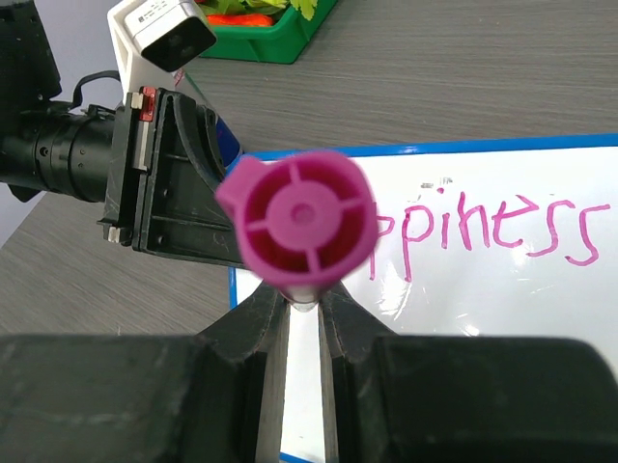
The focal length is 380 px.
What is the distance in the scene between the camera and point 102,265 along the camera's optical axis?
0.459 meters

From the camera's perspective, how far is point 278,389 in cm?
9.3

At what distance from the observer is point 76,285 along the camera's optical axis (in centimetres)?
45.9

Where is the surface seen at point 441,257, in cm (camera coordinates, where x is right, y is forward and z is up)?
(7.0, 20.1, -1.4)

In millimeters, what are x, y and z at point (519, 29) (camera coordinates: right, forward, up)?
(222, 398, 215)

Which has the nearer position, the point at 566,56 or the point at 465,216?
the point at 465,216

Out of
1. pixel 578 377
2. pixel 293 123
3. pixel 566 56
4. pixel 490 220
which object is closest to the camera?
pixel 578 377

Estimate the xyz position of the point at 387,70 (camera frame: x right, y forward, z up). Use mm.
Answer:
(90, 440, 187)

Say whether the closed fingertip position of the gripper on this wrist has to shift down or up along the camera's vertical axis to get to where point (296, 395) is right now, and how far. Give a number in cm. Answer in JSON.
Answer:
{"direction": "down", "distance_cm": 9.1}

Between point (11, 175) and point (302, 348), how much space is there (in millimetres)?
222

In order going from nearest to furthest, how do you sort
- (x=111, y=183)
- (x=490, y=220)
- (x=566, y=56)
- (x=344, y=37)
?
(x=490, y=220), (x=111, y=183), (x=566, y=56), (x=344, y=37)

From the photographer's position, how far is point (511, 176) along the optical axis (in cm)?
18.3

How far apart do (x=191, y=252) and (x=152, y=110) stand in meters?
0.089

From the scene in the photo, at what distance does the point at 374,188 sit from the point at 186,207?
11.8cm

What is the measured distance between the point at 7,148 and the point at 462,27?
0.451 m

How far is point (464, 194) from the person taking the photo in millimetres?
193

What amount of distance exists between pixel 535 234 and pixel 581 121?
0.215 m

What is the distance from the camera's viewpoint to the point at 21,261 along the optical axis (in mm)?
524

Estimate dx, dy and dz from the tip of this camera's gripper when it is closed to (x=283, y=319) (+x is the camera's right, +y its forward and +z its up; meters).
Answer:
(-0.005, -0.043, -0.007)

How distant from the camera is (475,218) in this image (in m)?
0.192

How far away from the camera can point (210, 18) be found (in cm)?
54.4

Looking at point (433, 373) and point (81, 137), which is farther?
point (81, 137)

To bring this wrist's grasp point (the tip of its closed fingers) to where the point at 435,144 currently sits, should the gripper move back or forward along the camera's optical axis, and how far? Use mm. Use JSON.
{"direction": "forward", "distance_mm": 44}

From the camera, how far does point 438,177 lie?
19.7 cm

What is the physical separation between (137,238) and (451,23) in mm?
422

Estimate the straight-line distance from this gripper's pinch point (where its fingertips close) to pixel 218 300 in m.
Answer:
0.246

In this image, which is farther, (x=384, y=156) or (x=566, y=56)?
(x=566, y=56)
